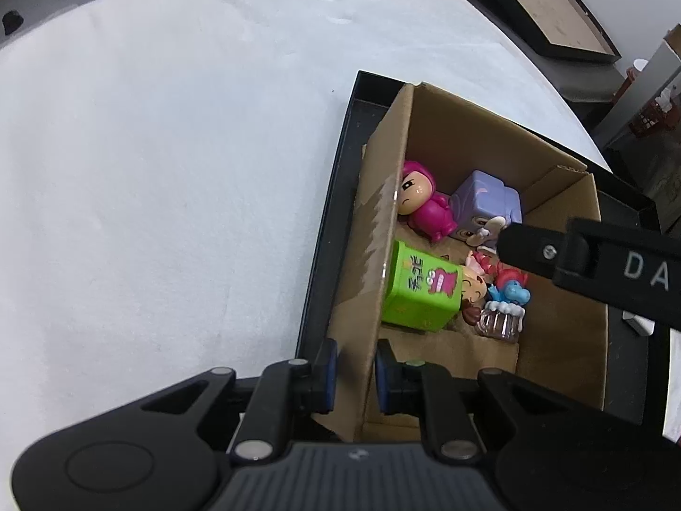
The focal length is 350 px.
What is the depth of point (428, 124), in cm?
20.1
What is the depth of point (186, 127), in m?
0.244
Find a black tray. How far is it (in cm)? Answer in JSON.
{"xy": [637, 361], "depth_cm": 28.1}
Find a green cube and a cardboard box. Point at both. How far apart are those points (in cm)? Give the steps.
Green cube: pixel (422, 299), depth ≈ 18.7 cm
Cardboard box: pixel (430, 126), depth ≈ 20.1 cm
Difference across the image ≈ 10.4 cm
Depth difference = 20.1 - 18.7 = 1.4 cm
Distance = √(difference across the image² + depth difference²) = √(10.4² + 1.4²) = 10.5 cm
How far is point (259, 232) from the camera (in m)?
0.230
